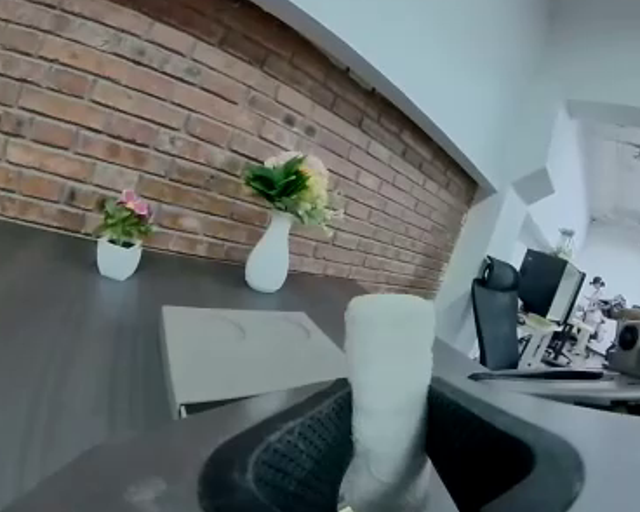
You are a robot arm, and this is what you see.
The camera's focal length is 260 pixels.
The segment joining point column 593, row 155 and the white cylinder at pixel column 385, row 390 has a length of 181 in.
Seen from the camera, of point column 251, row 61 and point column 593, row 155 the further one is point column 593, row 155.
The actual distance between point column 420, row 401 and point column 453, row 289 is close to 58 in.
